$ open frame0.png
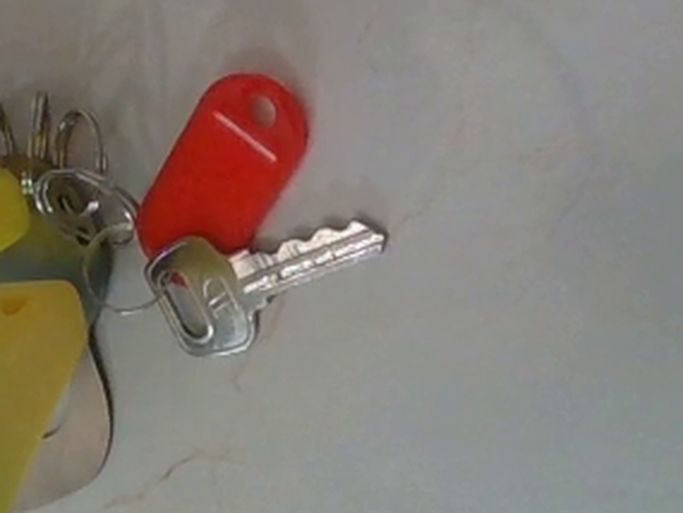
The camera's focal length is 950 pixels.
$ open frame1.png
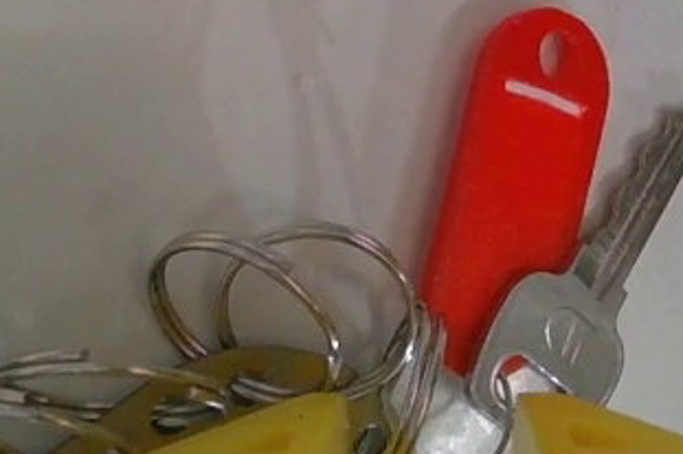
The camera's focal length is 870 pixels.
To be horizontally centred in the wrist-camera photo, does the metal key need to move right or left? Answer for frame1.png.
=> Left
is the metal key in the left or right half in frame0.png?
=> Left
